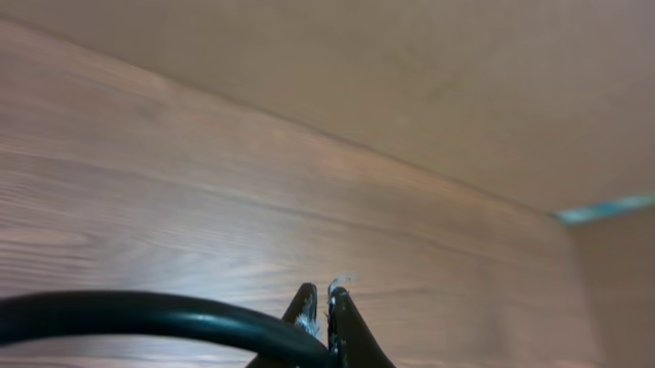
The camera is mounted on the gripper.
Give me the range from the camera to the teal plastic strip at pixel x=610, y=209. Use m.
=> 0.899
